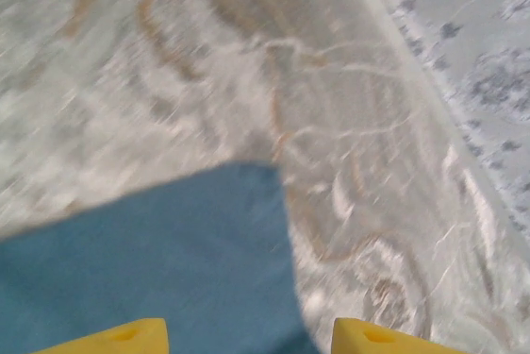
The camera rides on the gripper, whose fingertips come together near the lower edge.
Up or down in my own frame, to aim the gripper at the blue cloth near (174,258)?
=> You'd move down.
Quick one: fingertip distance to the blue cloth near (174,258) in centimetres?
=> Distance is 10.5 centimeters.
